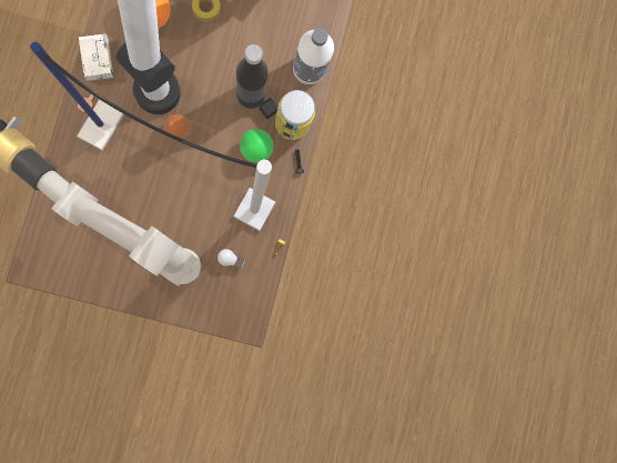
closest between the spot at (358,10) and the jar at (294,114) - the jar at (294,114)
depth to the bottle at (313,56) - 3.8 ft
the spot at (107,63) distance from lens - 4.0 ft
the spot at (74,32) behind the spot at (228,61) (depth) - 2.3 ft
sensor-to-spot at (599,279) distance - 6.9 ft
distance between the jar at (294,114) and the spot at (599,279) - 4.8 ft
